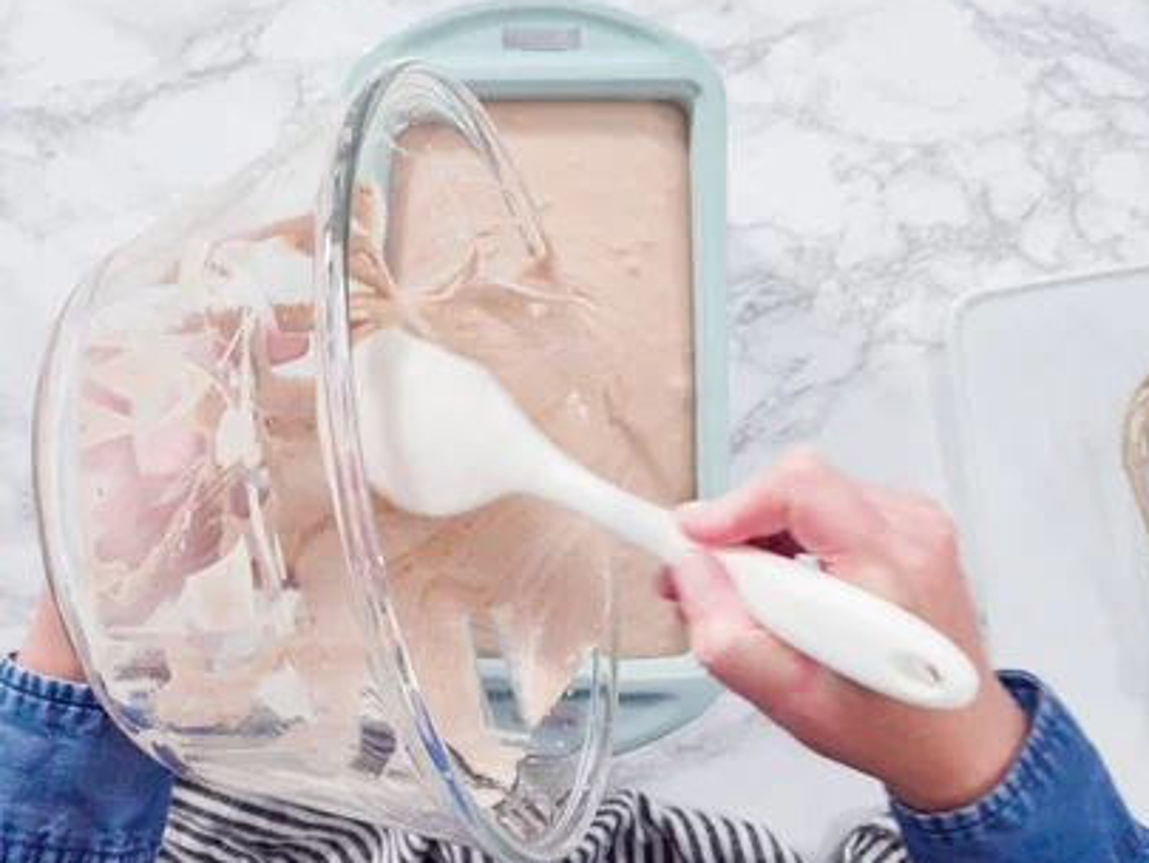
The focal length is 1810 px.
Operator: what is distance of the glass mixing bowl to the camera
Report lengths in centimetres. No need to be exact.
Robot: 52
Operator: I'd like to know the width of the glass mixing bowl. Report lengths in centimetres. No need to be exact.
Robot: 21
